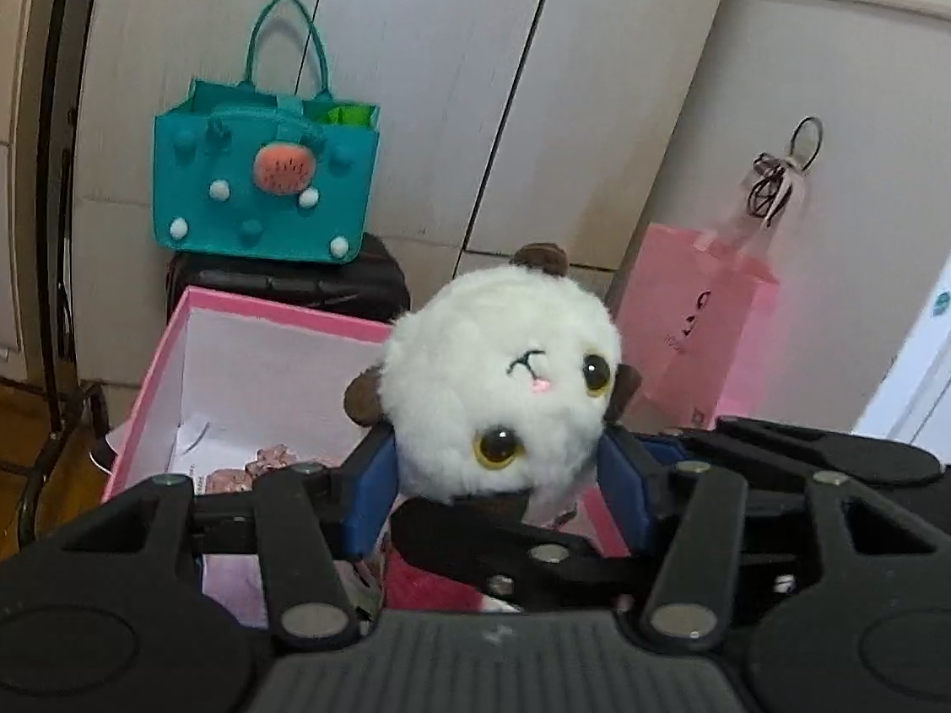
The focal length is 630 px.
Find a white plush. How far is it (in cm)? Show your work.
Position in the image: (453, 381)
Edge pixels: (469, 494), (523, 267)
Span in the image = sqrt((523 - 469)^2 + (494 - 267)^2) = 233 px
Physical span: about 5.3 cm
Distance from the camera = focal length * physical span / span in the image = 630 * 5.3 / 233 = 14.3 cm
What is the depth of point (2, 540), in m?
0.76
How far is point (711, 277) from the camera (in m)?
0.93
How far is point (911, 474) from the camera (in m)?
0.15
